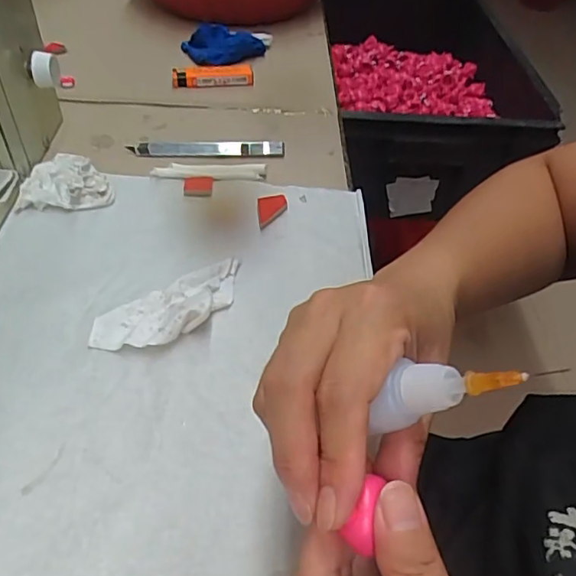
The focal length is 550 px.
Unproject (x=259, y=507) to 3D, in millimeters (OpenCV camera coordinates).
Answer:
(-14, 105, 259)

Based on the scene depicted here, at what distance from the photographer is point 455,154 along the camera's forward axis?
0.716 m

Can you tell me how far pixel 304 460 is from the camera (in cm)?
17.1

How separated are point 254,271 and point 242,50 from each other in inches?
13.03

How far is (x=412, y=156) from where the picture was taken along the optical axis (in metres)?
0.722

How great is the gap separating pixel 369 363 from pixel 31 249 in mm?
285

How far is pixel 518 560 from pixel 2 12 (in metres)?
0.486

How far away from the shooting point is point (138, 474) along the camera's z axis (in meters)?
0.268

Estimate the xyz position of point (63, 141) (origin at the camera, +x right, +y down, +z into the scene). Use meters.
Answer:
(-0.193, -0.125, 0.472)

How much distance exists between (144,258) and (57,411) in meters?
0.125

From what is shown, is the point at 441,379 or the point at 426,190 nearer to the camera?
the point at 441,379

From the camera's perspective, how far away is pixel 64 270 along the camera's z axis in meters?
0.364

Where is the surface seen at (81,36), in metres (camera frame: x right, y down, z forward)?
(-0.331, -0.403, 0.886)

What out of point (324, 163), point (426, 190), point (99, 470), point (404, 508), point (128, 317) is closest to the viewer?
point (404, 508)

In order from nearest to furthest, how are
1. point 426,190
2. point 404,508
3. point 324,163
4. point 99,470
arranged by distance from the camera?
point 404,508
point 99,470
point 324,163
point 426,190

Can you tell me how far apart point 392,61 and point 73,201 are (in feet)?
2.270

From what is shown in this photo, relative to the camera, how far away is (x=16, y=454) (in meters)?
0.271

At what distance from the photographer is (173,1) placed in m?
0.646

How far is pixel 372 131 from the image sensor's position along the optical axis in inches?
27.10

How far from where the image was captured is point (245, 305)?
34.5cm

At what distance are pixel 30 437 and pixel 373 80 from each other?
772 millimetres

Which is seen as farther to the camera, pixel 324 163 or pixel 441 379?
pixel 324 163

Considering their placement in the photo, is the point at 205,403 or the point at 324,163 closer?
the point at 205,403
